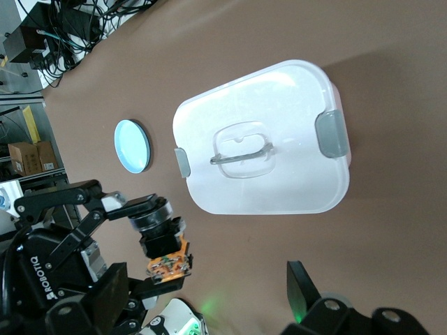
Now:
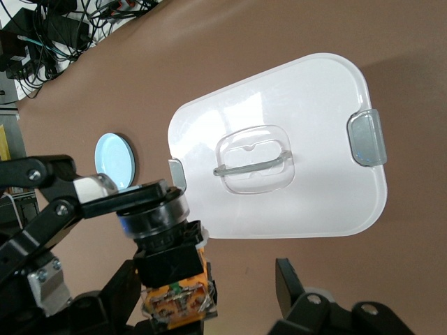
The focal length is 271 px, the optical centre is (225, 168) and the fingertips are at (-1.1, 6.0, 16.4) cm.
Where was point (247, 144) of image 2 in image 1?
[237, 136]
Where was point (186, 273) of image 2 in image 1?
[170, 250]
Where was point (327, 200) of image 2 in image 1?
[301, 184]
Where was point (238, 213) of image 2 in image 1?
[233, 194]
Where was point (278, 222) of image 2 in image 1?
[264, 202]
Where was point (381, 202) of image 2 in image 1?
[344, 187]
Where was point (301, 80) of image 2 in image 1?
[277, 84]
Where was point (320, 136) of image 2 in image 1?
[295, 131]
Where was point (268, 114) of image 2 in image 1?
[252, 112]
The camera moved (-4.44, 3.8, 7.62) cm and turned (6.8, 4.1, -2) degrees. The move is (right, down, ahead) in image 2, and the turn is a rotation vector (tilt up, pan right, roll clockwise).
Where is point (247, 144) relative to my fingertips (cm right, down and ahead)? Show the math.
Same point in image 1: (237, 136)
Lens distortion: small
With the camera's turn undone = (237, 136) rotated by (-6.8, -4.1, 2) degrees = (218, 168)
Parallax in x = 218 - 247 = -29 px
Pixels from centre = 218 - 225 = -7 px
Depth = (focal length * move right - pixels from centre * move ahead) / parallax = (271 * (-4.44) - (-7) * 7.62) / (-29) = (-1203.24 - (-53.34)) / (-29) = -1149.9 / (-29) = 39.7 cm
Right of the camera = (x - centre x) * depth / focal length = (247 - 225) * 39.7 / 271 = 3.2 cm
Down from the camera = (y - centre y) * depth / focal length = (144 - 168) * 39.7 / 271 = -3.5 cm
Offset = (right, down, depth) - fingertips = (3.2, -3.5, 39.7) - (-1.1, 6.0, 16.4) = (4.3, -9.5, 23.3) cm
Would the fingertips close on that exact spot? no
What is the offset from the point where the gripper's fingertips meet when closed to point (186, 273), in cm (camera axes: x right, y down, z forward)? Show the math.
Same point in image 1: (170, 250)
Lens distortion: small
With the camera's turn undone = (170, 250) rotated by (-6.8, -4.1, 2) degrees = (143, 286)
Parallax in x = 143 - 186 = -43 px
Pixels from centre = 143 - 225 = -82 px
Depth = (focal length * move right - pixels from centre * move ahead) / parallax = (271 * (-4.44) - (-82) * 7.62) / (-43) = (-1203.24 - (-624.84)) / (-43) = -578.4 / (-43) = 13.5 cm
Right of the camera = (x - centre x) * depth / focal length = (186 - 225) * 13.5 / 271 = -1.9 cm
Down from the camera = (y - centre y) * depth / focal length = (273 - 168) * 13.5 / 271 = 5.2 cm
Offset = (right, down, depth) - fingertips = (-1.9, 5.2, 13.5) - (-1.1, 6.0, 16.4) = (-0.8, -0.8, -2.9) cm
Would the fingertips close on that exact spot? maybe
